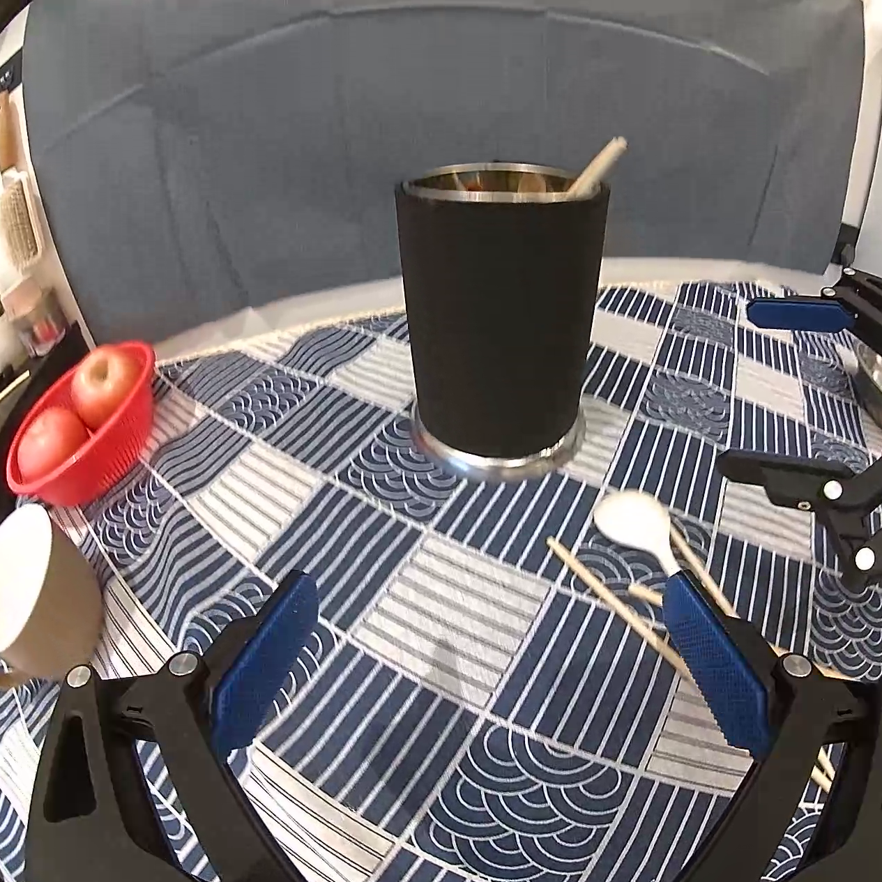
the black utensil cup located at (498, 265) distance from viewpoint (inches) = 6.6
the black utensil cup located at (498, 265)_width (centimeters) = 9.7
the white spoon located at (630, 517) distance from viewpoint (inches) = 8.8
